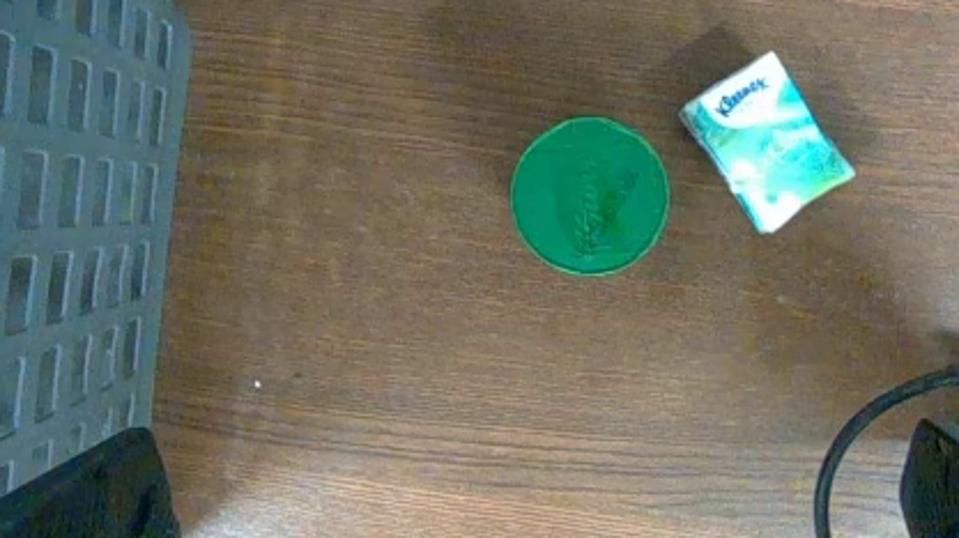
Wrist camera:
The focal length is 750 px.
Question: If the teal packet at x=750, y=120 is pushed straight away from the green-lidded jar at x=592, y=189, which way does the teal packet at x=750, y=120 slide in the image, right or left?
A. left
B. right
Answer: B

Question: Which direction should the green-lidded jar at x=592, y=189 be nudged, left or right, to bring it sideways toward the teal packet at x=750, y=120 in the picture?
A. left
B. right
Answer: B

